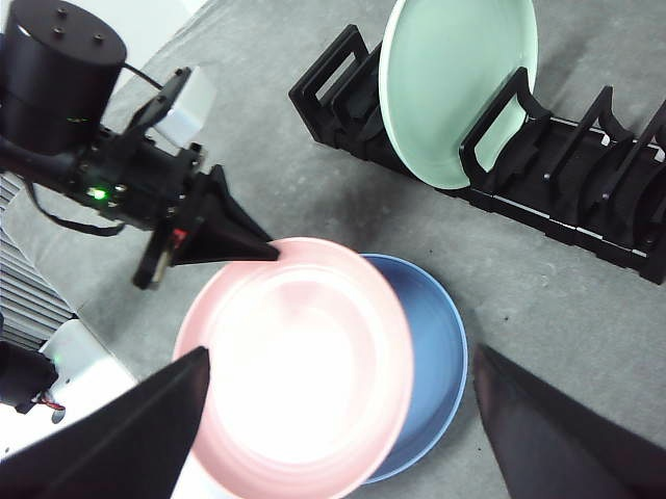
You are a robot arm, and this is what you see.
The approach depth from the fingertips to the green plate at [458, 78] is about 0.356 meters.
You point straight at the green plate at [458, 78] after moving 0.108 meters right and 0.061 meters up.
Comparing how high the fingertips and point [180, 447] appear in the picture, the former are higher.
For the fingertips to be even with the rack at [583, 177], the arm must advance 0.302 meters.
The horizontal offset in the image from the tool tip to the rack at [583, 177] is 0.211 meters right.
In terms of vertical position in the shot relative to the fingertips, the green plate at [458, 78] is further up.
